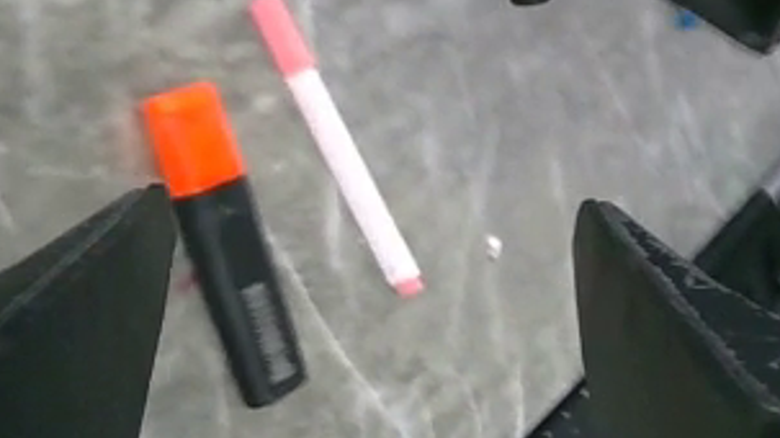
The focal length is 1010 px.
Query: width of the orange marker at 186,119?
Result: Probably around 24 mm.
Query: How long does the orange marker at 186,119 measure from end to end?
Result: 104 mm or so.
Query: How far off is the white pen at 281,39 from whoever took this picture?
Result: Looks like 360 mm.
